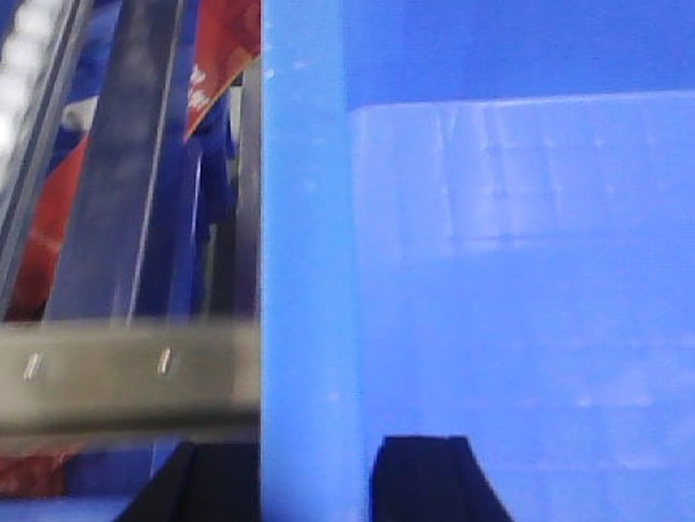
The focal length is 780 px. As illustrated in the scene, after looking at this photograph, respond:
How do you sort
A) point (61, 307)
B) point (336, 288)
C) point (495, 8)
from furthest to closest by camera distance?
point (61, 307) > point (495, 8) > point (336, 288)

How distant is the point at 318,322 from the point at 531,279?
0.21m

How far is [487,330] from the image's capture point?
11.47 inches

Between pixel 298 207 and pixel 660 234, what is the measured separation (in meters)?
0.23

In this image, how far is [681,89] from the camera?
1.055 ft

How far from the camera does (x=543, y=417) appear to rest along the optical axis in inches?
10.76

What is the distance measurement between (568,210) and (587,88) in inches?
2.02

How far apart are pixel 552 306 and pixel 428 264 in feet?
0.16

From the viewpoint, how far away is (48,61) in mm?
497

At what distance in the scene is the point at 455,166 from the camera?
318 millimetres

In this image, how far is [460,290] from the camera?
29.9 centimetres

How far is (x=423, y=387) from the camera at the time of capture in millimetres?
281

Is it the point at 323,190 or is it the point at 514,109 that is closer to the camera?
the point at 323,190

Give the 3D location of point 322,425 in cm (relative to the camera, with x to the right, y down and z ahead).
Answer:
(-0.3, 2.1, 10.2)

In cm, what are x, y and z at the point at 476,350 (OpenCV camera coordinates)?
(4.7, 3.3, 28.9)

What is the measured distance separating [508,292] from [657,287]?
52 mm

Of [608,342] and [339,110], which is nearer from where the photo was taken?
[339,110]

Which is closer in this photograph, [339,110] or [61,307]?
[339,110]

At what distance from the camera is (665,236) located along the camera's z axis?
0.983 feet

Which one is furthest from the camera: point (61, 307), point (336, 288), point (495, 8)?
point (61, 307)

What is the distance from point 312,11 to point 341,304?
63 mm

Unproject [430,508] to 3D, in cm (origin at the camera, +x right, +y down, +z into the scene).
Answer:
(1.0, 2.9, 9.3)

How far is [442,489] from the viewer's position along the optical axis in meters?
0.10
